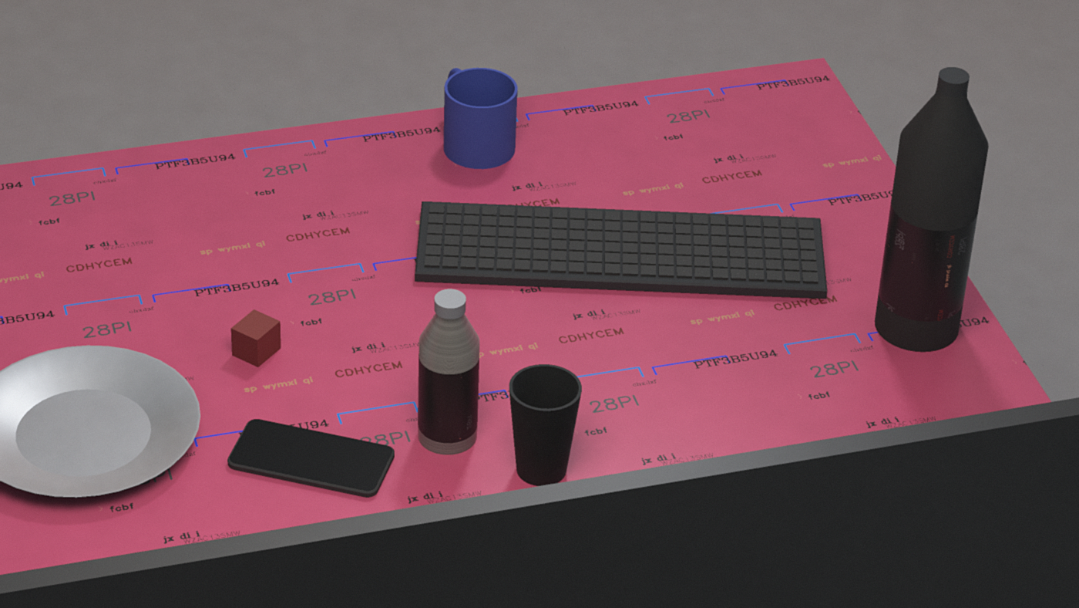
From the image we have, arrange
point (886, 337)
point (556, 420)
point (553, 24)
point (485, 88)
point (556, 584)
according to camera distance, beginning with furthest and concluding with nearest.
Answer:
1. point (553, 24)
2. point (485, 88)
3. point (886, 337)
4. point (556, 420)
5. point (556, 584)

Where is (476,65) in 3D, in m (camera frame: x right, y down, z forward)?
(-0.111, -0.421, 5.006)

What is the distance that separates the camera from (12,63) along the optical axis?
16.267 ft

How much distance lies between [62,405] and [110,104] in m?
2.137

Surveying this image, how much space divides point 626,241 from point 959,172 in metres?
0.405

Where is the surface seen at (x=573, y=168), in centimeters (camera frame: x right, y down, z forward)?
(3.8, -15.1, 315.5)

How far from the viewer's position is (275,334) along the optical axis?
2.864m

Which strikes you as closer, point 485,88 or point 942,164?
point 942,164

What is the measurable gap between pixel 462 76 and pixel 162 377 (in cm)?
55.5

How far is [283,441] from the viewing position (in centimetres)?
275.7

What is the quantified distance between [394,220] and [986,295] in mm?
1705

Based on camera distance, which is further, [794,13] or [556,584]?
[794,13]

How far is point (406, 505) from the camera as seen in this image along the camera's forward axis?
2703 mm

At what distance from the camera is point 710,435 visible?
9.188 ft

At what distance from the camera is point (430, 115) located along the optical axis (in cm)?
322.8

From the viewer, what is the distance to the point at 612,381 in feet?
9.388

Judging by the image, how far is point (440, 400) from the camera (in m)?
2.722
